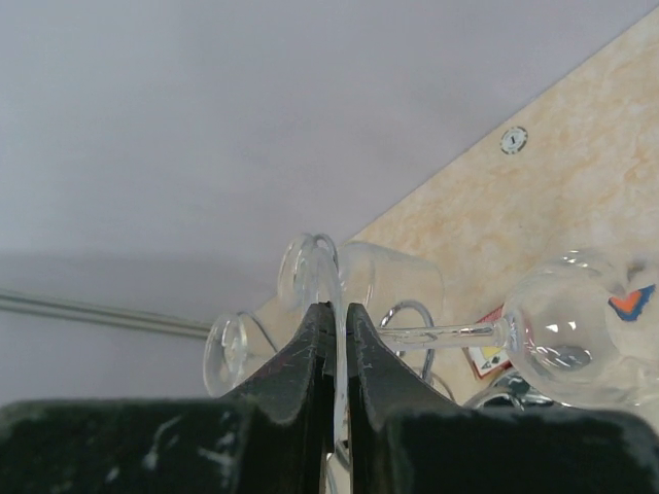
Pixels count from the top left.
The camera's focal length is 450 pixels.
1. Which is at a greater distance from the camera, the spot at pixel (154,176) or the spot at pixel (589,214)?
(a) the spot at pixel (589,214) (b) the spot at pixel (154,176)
b
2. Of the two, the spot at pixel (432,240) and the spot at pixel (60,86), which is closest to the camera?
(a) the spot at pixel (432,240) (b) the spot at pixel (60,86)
b
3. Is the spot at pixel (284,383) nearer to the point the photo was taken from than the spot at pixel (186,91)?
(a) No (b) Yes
b
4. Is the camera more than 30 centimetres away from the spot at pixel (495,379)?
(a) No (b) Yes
b
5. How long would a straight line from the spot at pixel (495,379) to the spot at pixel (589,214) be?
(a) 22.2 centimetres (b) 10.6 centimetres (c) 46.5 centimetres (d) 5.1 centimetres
a
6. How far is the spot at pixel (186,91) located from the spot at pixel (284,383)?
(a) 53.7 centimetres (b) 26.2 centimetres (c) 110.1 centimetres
a
